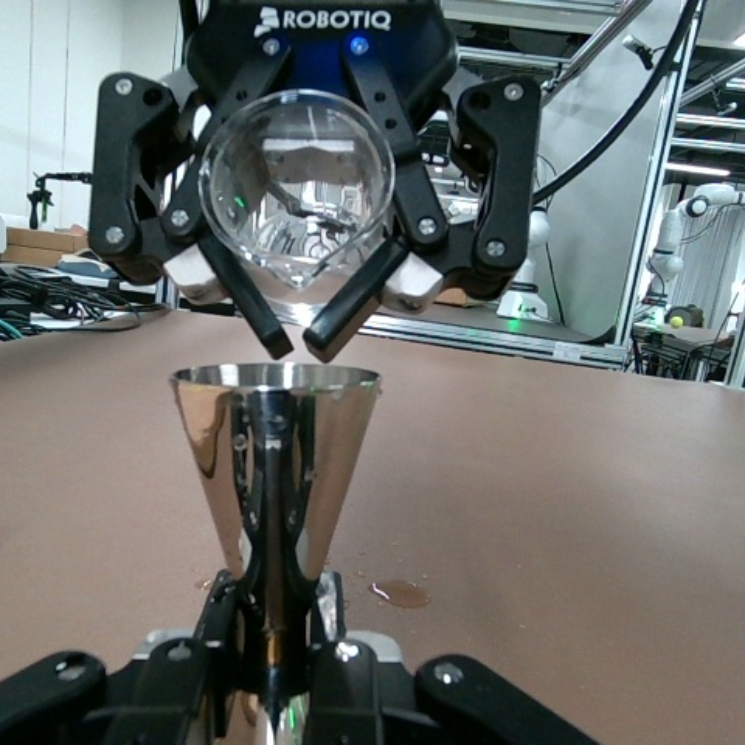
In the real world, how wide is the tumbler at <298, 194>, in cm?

approximately 5.5cm

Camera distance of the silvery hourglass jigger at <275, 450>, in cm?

approximately 11.1cm

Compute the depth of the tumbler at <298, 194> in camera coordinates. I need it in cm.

approximately 19.0cm

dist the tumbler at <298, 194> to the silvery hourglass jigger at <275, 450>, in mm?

approximately 107mm

